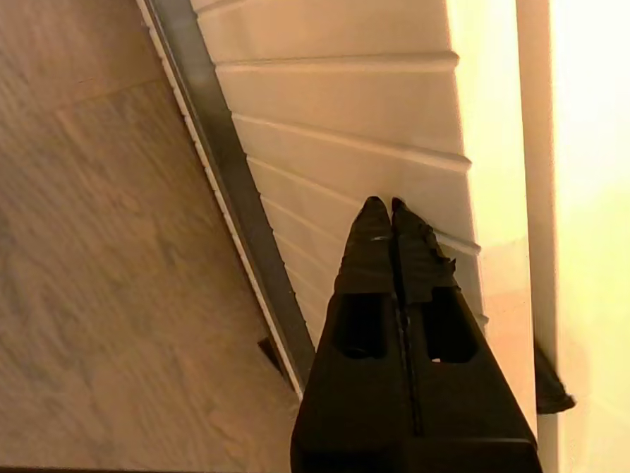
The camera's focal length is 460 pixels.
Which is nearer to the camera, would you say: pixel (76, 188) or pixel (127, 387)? pixel (76, 188)
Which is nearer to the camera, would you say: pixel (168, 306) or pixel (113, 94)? pixel (113, 94)
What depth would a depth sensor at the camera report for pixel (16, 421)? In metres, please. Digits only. 0.47
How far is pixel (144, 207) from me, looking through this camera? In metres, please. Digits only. 0.47
